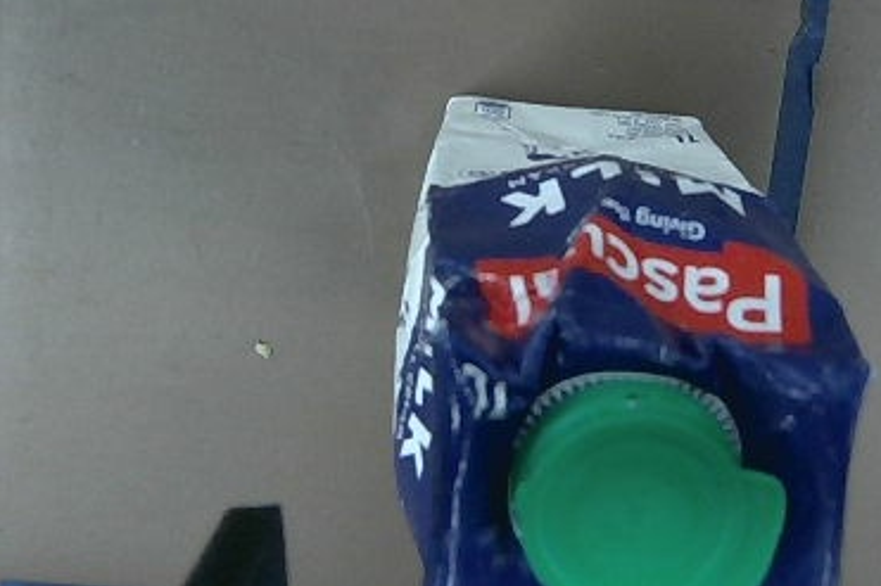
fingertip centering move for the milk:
left 0.2 centimetres; up 2.3 centimetres
